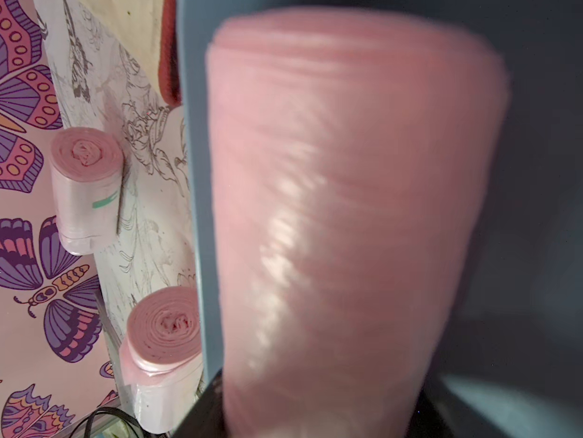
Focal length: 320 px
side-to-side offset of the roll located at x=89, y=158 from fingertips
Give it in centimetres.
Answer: left 16.6 centimeters
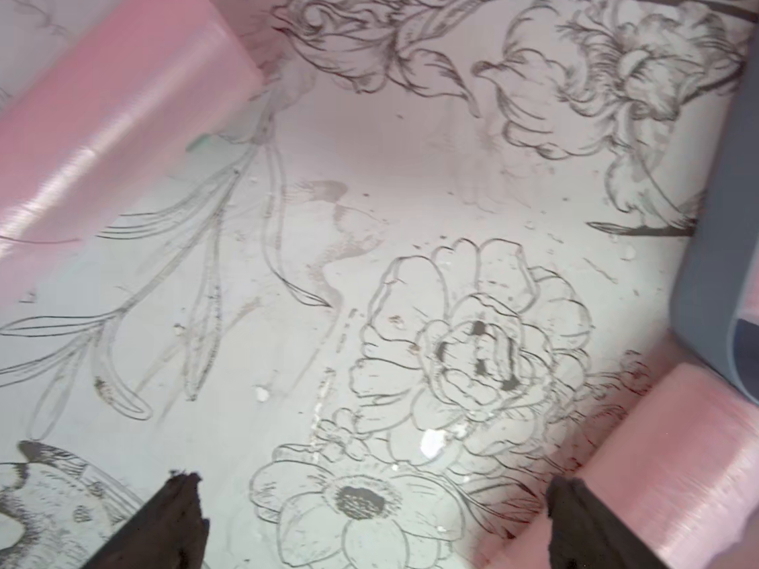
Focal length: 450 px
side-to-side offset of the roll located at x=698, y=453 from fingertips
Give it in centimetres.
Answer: right 12.0 centimeters
